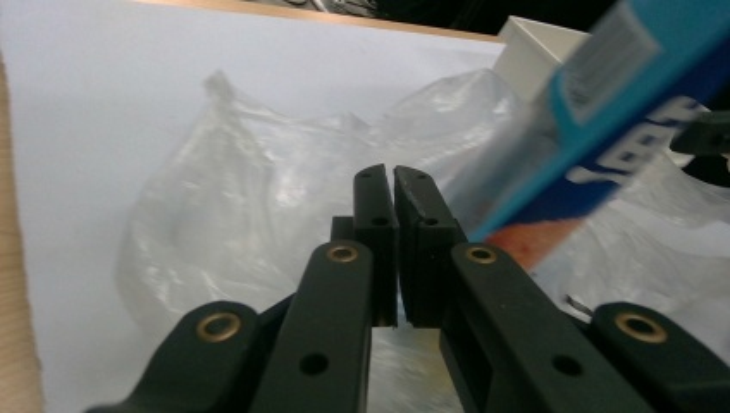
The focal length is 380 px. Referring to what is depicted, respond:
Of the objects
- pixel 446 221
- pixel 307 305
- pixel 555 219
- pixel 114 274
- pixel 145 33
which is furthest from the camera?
pixel 145 33

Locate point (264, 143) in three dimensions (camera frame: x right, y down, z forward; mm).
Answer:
(-71, -44, 262)

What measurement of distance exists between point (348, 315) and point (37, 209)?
0.20 metres

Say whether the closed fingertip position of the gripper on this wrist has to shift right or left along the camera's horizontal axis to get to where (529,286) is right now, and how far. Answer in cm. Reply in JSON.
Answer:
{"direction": "right", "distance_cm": 1.9}

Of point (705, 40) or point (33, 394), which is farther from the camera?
point (33, 394)

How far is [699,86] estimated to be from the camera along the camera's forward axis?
0.347 ft

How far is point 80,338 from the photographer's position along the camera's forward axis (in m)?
0.15

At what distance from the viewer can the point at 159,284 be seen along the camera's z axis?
178 millimetres

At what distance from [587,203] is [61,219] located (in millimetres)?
237

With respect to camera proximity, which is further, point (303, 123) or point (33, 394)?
point (303, 123)

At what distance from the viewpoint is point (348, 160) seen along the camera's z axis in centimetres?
27.4

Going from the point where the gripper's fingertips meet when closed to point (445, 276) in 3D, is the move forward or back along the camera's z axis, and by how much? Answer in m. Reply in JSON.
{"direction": "back", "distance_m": 0.030}

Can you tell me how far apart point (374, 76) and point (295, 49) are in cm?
8.3

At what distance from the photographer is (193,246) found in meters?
0.19

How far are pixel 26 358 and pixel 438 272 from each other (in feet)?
0.60

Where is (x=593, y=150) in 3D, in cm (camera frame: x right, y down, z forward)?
(7.5, -1.9, 12.2)

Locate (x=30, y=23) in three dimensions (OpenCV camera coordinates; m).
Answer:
(-0.226, -0.124, 0.251)

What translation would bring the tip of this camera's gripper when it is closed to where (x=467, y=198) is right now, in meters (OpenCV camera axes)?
(0.035, -0.005, 0.052)

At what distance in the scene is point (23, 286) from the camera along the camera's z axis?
0.565 feet

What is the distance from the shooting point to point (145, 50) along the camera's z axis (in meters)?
0.28

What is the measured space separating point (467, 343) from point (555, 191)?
0.09 m

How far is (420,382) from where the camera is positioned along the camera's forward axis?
0.19m

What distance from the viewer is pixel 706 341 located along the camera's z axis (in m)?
0.33

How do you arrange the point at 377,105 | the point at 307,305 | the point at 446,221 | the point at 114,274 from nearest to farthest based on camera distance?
1. the point at 307,305
2. the point at 446,221
3. the point at 114,274
4. the point at 377,105

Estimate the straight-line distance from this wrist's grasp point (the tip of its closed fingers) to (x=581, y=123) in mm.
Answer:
70

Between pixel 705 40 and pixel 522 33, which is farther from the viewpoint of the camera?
pixel 522 33
